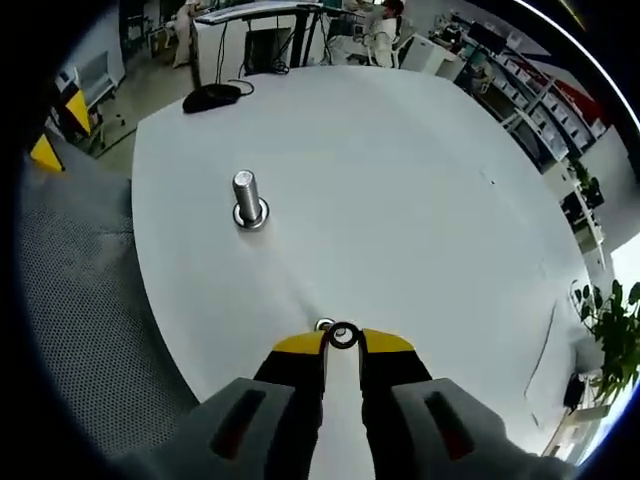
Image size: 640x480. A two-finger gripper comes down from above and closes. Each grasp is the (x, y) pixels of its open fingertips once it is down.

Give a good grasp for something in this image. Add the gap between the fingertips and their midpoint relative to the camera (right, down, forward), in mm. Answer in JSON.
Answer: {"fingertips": [[227, 207], [270, 195]], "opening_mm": 41, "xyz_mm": [-75, -33, 174]}

